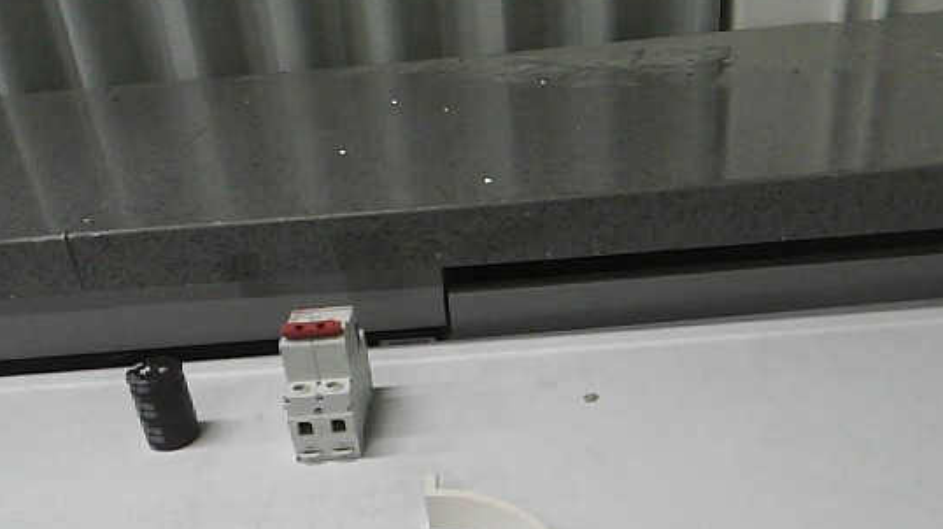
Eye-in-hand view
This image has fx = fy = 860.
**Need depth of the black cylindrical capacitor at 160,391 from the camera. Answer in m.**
0.479 m.

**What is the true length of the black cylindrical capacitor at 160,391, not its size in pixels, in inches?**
2.1 in.

